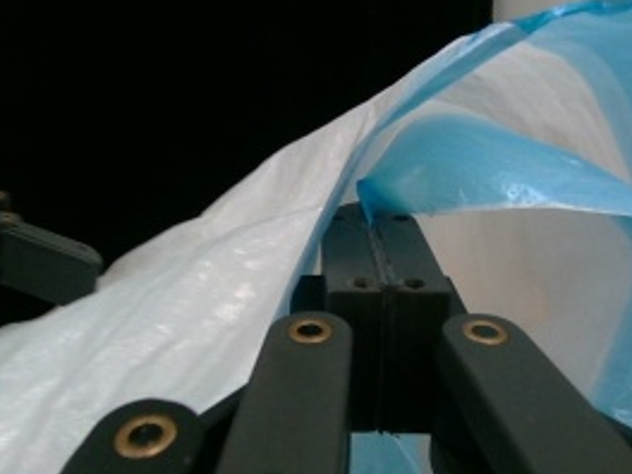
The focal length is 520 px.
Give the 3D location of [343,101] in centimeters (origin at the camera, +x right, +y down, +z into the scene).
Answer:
(8.7, -42.1, 160.1)

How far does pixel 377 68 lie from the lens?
1558 millimetres

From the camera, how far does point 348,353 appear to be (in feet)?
0.221

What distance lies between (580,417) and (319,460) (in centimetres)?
2.8

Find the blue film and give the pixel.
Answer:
[580, 183]

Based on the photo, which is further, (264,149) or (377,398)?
(264,149)

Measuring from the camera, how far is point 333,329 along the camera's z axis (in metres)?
0.072

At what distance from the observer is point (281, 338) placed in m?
0.070

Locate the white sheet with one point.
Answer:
(161, 336)

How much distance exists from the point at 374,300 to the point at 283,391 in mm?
26

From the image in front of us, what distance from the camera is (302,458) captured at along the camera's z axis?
51 millimetres

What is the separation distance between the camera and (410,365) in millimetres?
82

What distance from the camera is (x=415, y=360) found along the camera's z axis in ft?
0.267

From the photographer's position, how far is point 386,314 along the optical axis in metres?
0.082

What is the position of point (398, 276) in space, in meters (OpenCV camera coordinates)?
(0.013, 0.006, 0.084)

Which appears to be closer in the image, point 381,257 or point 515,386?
point 515,386

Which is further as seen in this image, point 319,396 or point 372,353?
point 372,353

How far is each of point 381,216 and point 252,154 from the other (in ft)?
4.567
